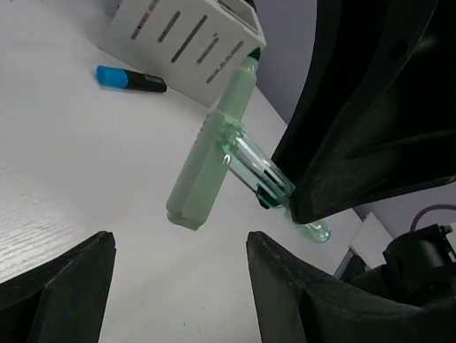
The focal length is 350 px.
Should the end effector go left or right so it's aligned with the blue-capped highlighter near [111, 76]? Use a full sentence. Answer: For alignment with the blue-capped highlighter near [111, 76], the direction of travel is left.
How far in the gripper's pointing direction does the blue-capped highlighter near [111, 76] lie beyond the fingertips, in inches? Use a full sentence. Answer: The blue-capped highlighter near [111, 76] lies ahead of the gripper tips, along the gripper axis, by 11.4 in.
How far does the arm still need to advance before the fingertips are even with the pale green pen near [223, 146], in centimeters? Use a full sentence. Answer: Ignoring sideways offset, the pale green pen near [223, 146] is ahead of the fingertips along the gripper's axis by 2.0 cm.
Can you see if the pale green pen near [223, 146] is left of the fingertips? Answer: no
